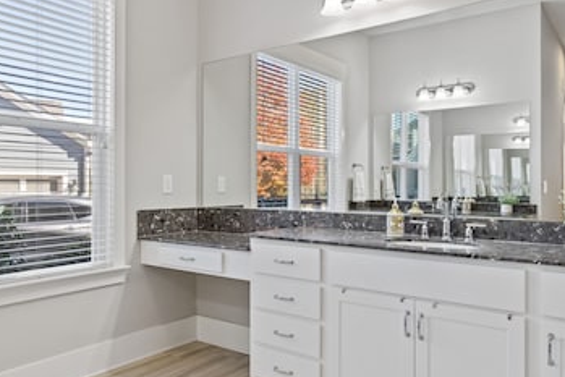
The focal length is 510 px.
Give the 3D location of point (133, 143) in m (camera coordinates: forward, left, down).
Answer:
(3.09, 0.95, -0.29)

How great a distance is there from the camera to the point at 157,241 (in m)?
3.11

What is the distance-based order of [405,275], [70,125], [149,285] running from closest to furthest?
[405,275] → [70,125] → [149,285]

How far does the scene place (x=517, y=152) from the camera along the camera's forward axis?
2.53 metres

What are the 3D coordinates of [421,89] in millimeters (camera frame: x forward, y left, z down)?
(2820, -728, -530)

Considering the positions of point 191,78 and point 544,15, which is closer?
point 544,15

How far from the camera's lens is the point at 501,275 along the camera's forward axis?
202 centimetres

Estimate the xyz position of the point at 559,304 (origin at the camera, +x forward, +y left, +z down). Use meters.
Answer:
(1.92, -0.96, 0.41)

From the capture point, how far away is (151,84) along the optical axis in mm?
3203

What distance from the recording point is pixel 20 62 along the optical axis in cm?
247

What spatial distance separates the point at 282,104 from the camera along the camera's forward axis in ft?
10.9

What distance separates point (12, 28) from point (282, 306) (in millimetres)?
1973

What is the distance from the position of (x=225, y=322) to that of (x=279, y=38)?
1.94 meters

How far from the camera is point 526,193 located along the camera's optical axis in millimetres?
2503

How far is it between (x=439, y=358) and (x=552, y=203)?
35.2 inches

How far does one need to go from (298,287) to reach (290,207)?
2.76ft

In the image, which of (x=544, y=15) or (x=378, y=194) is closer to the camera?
(x=544, y=15)

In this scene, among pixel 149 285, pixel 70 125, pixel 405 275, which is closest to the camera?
pixel 405 275

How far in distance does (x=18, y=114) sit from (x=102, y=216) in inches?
30.8

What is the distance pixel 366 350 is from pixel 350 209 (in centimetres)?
92

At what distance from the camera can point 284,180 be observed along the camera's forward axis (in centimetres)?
330

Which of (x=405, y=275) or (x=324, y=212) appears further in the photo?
(x=324, y=212)

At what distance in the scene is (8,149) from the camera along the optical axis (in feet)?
7.94
